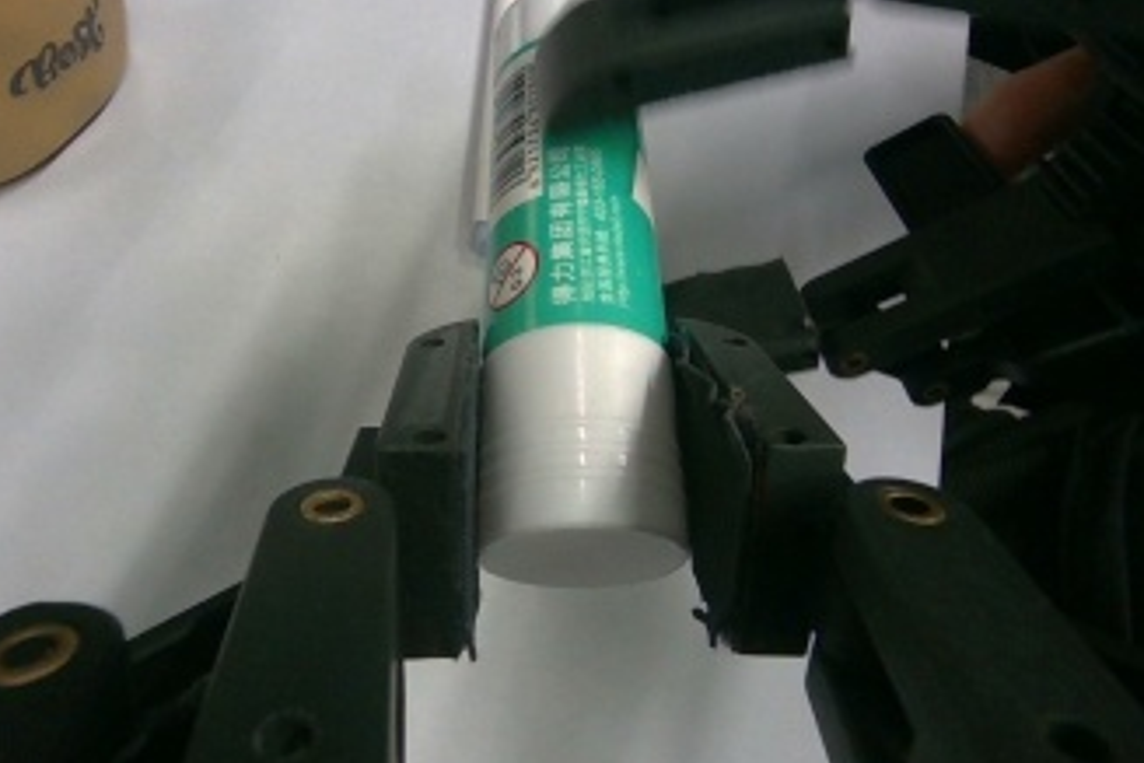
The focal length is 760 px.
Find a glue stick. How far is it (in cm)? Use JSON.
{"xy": [578, 474], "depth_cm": 7.5}
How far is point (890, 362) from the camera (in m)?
0.145
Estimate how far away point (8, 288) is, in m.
0.195
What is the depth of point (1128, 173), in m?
0.124
